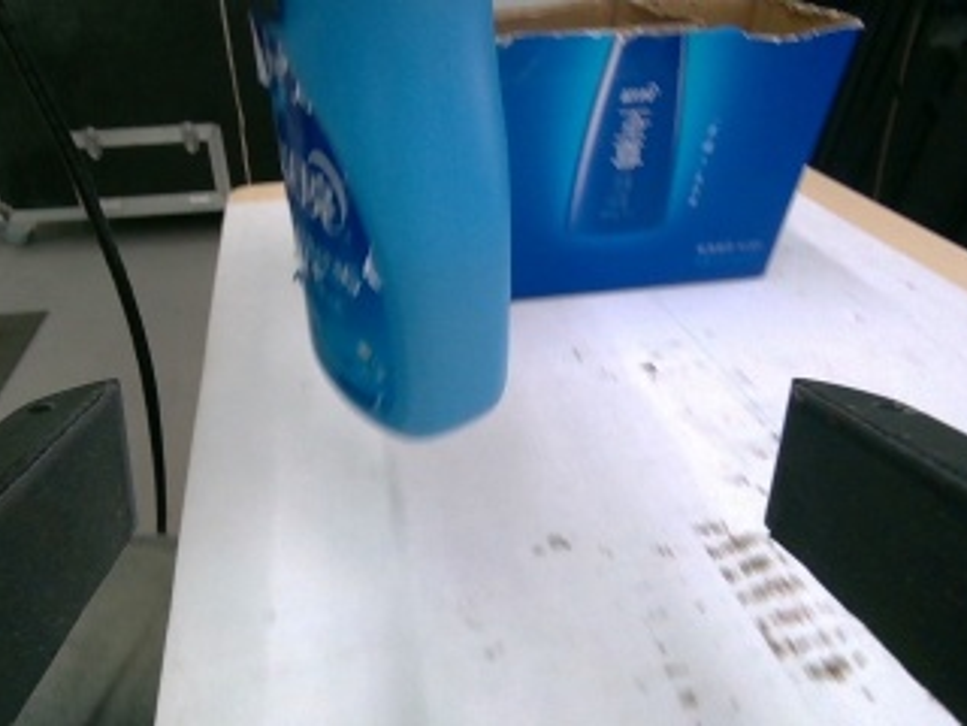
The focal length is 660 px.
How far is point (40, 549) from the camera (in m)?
0.069
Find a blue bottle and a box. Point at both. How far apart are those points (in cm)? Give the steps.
Blue bottle: pixel (379, 68), depth ≈ 12.9 cm
Box: pixel (669, 95), depth ≈ 36.8 cm
Offset in the image plane ≈ 18.5 cm
Depth offset = 36.8 - 12.9 = 23.9 cm
Total distance = √(offset in the image plane² + depth offset²) = √(18.5² + 23.9²) = 30.2 cm
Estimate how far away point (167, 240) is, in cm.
205.5
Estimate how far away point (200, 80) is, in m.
1.811
